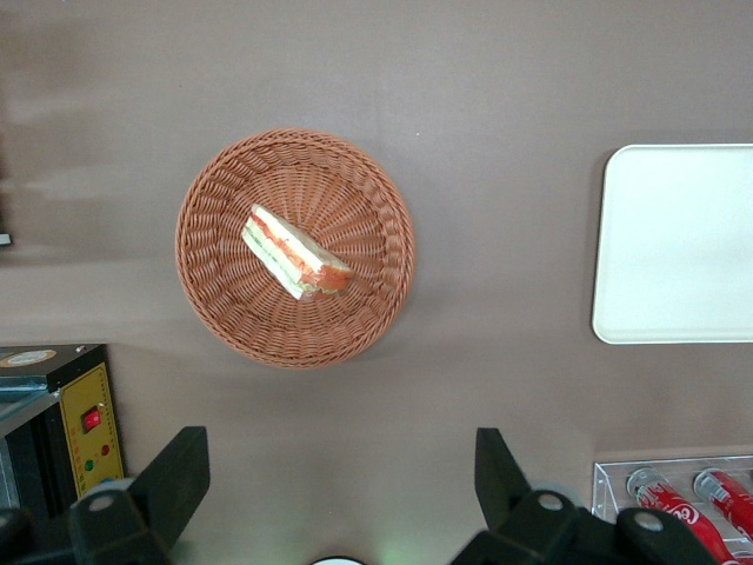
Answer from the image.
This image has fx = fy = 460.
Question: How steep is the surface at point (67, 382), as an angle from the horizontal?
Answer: 90 deg.

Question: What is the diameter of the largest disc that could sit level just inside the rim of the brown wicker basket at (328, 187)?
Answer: 27.5 centimeters.

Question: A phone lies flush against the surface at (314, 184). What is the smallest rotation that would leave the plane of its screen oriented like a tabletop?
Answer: 3 deg.

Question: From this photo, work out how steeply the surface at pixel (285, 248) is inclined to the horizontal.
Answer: 42 deg.

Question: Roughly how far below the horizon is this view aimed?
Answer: 79 deg.

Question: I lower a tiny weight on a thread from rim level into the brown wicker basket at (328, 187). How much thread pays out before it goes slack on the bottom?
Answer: 4.1 centimeters.

